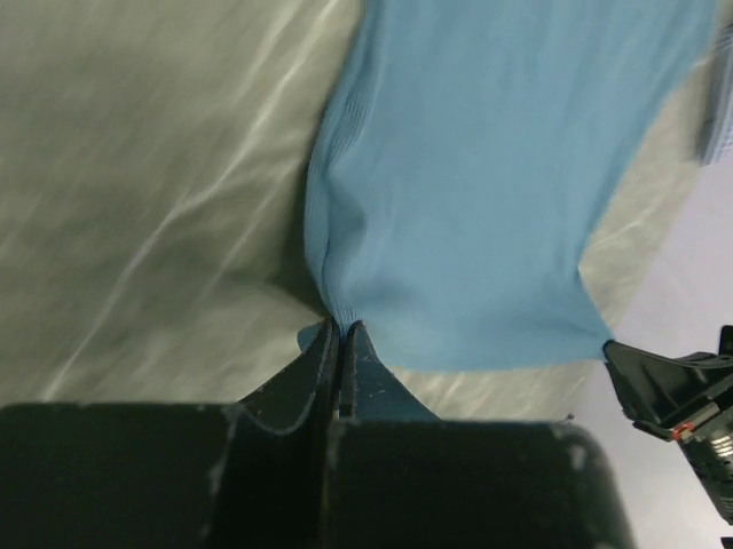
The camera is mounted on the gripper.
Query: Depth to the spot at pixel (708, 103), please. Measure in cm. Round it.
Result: ~54 centimeters.
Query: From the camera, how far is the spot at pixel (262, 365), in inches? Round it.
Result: ~8 inches.
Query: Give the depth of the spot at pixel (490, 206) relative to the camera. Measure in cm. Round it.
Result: ~27 centimeters.
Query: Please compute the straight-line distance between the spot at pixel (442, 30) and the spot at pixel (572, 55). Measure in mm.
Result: ~122 millimeters.
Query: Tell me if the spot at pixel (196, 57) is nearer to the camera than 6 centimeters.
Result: No.
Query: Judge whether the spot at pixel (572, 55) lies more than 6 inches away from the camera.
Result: Yes.
